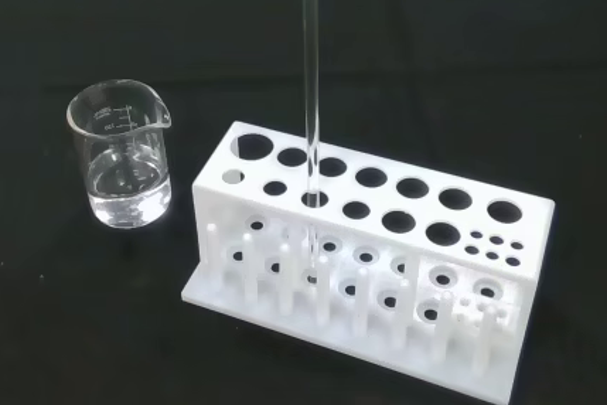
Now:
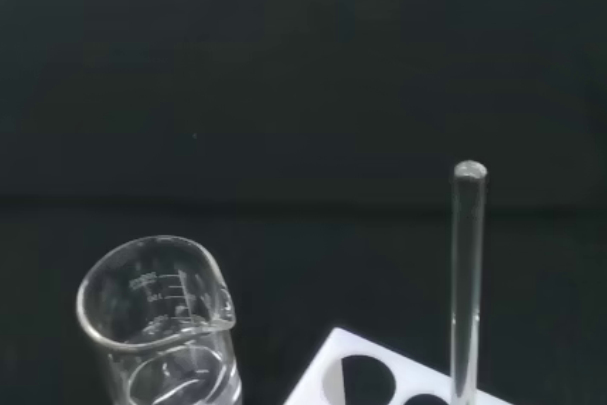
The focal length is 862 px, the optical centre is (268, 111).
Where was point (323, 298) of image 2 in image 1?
[218, 134]
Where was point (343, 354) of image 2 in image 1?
[239, 134]
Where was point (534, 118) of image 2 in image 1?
[353, 18]
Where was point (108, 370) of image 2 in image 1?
[89, 160]
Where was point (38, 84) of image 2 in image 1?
out of view
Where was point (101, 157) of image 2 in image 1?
[39, 59]
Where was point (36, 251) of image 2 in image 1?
[2, 121]
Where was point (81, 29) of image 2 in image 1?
out of view
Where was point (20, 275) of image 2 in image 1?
out of view
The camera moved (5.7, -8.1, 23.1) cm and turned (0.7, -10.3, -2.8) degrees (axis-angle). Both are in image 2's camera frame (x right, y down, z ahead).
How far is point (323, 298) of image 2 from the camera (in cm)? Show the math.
Match in image 1: (218, 134)
Lens distortion: small
Corrected for the turn = (218, 134) rotated by (-0.7, 10.3, 2.8) degrees = (372, 146)
Shift in y = 146 - 298 = -152 px
Pixels from centre = 146 - 111 = 35 px
Depth = (focal length · move down - pixels from centre · move ahead) / shift = (862 · (-8.1) - 35 · 23.1) / (-152) = (-6982.2 - 808.5) / (-152) = -7790.7 / (-152) = 51.3 cm
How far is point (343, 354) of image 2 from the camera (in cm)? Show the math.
Match in image 1: (239, 134)
Lens distortion: small
Corrected for the turn = (239, 134) rotated by (-0.7, 10.3, 2.8) degrees = (393, 147)
Shift in y = 147 - 354 = -207 px
Pixels from centre = 147 - 111 = 36 px
Depth = (focal length · move down - pixels from centre · move ahead) / shift = (862 · (-8.1) - 36 · 23.1) / (-207) = (-6982.2 - 831.6) / (-207) = -7813.8 / (-207) = 37.7 cm
